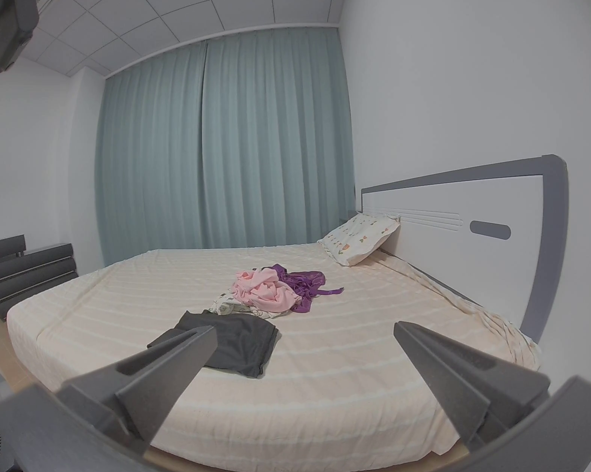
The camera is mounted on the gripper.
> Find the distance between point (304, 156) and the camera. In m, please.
Maybe 1.867 metres.
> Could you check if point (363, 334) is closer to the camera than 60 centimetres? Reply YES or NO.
YES
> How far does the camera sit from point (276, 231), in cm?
I'd estimate 198.1 centimetres.
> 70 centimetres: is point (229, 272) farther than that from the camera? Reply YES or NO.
YES
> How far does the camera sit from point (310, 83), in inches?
Looks like 68.1 inches.
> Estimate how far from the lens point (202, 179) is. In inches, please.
Roughly 75.4 inches.
